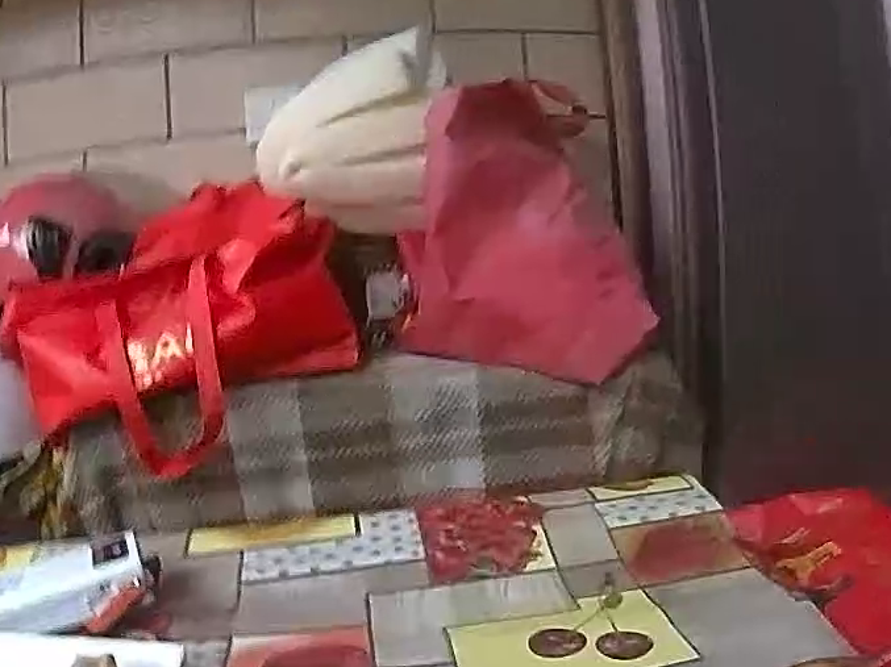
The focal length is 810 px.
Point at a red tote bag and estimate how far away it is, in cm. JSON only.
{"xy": [230, 292], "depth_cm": 84.9}
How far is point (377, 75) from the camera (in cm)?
86.6
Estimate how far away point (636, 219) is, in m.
1.001
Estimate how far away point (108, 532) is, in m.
0.926
